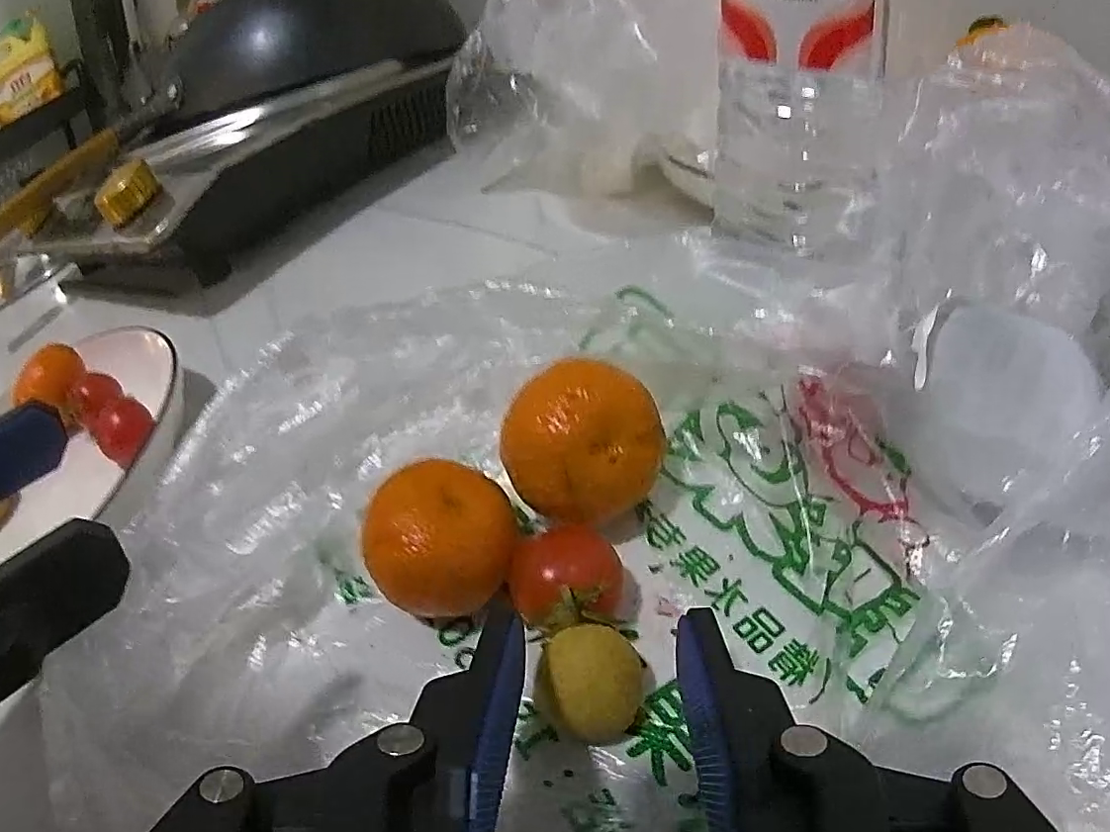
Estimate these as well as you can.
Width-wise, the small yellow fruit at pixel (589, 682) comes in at 0.024 m.
